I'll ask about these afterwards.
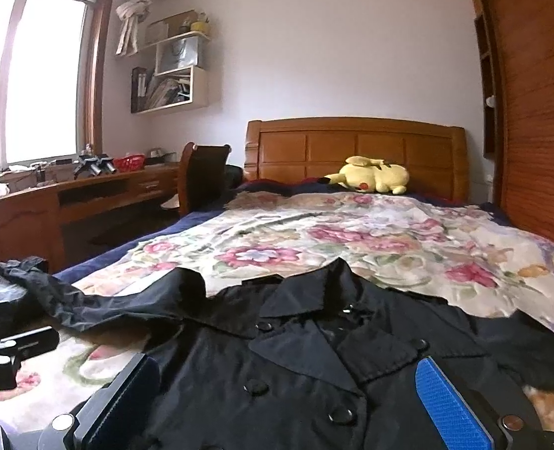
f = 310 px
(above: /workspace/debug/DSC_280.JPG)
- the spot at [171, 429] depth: 20.6 cm
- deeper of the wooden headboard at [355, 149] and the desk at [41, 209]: The wooden headboard
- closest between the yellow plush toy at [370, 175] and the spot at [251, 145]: The yellow plush toy at [370, 175]
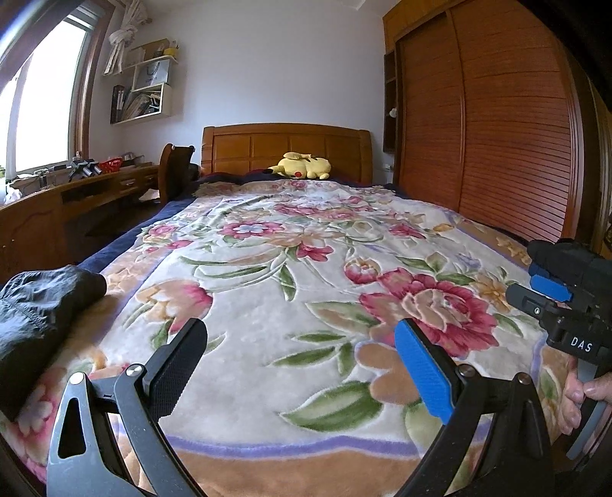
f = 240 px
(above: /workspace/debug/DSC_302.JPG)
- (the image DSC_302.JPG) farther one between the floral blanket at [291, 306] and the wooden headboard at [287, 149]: The wooden headboard
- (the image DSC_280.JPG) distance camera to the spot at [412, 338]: 33.8 cm
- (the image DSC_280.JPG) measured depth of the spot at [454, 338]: 31.8 cm
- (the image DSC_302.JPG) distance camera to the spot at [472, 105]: 72.6 cm
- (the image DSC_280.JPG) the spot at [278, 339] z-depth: 35.4 cm
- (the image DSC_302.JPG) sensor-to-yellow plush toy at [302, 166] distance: 155.7 cm
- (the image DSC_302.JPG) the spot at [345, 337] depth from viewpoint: 28.8 cm
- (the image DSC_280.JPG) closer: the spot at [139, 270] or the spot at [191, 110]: The spot at [139, 270]
